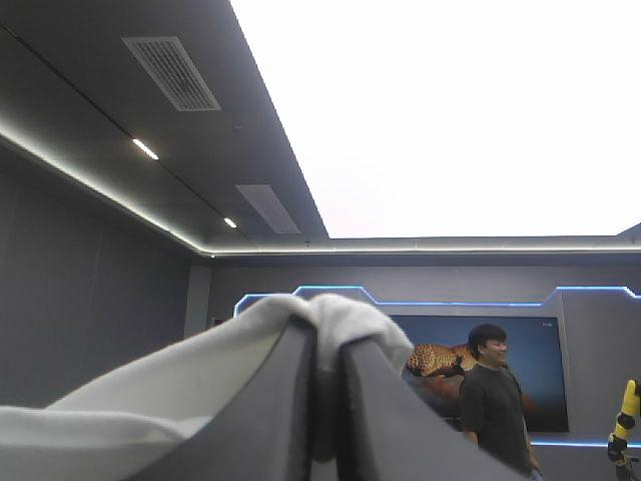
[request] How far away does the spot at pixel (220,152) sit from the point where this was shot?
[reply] 3274 millimetres.
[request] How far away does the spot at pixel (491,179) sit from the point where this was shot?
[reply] 3103 millimetres.
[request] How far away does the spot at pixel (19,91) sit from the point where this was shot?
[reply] 2667 millimetres.
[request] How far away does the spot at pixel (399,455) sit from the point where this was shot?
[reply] 65 millimetres.
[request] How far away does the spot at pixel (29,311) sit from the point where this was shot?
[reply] 3249 millimetres.
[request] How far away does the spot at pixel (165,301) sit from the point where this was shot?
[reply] 5060 millimetres.
